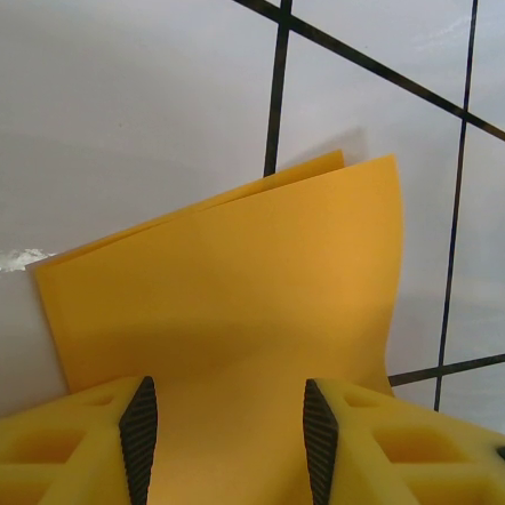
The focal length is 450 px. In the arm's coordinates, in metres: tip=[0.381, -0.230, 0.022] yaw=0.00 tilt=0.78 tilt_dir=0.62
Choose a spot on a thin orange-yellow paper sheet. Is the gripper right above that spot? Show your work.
Thin orange-yellow paper sheet: at (237, 299)
Going straight down, the gripper lands at: (195, 380)
Error right in the picture ≈ 0.012 m
Error up in the picture ≈ 0.018 m
Picture right, in the arm's axes = (cos(yaw), sin(yaw)) = (cos(0.00), sin(0.00)) = (1.000, 0.000)
Picture up, in the arm's axes = (-sin(yaw), cos(yaw)) = (0.000, 1.000)
Move = error right × picture right + error up × picture up = 0.012 × (1.000, 0.000) + 0.018 × (0.000, 1.000) = (0.012, 0.018) m
Target = tip + move = (0.381, -0.230) + (0.012, 0.018) = (0.393, -0.212) m
Length of the move = √(0.012² + 0.018²) = 0.022 m
Lined up (within 0.02 m)? 0.022 ≥ 0.02, so no
